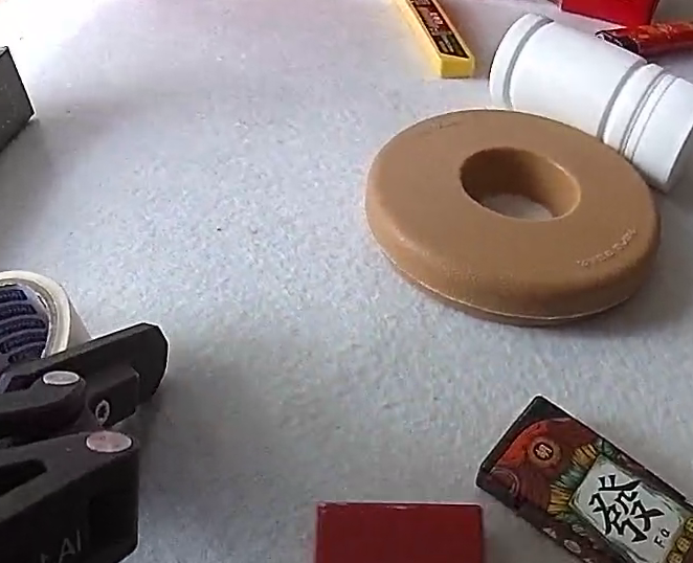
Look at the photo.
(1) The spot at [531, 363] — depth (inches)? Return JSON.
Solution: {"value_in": 6.0}
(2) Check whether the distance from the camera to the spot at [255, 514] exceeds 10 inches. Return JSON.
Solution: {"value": false}
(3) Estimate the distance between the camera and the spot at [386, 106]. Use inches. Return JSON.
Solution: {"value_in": 9.2}
